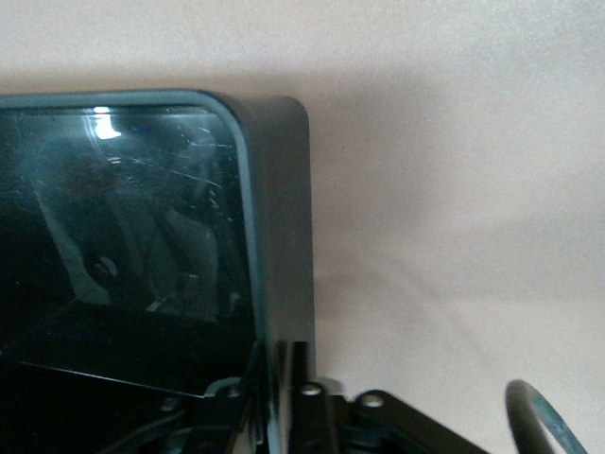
Query: Is the box wall located at (280, 246) further back in the scene than the surface at (372, 338)? (Y/N)
Result: N
Query: Which is the far one, the surface at (324, 261) or the surface at (199, 37)?
Result: The surface at (324, 261)
Query: From the camera's point of view, is the surface at (290, 131) or the surface at (342, 54) farther away?
Result: The surface at (342, 54)
Query: Say how much deeper the surface at (351, 392) sits than the surface at (499, 300).
Result: Approx. 5.2 cm
Query: Measure the straight-line distance from the box wall located at (280, 246) to the surface at (342, 54).
Result: Approx. 10.7 cm
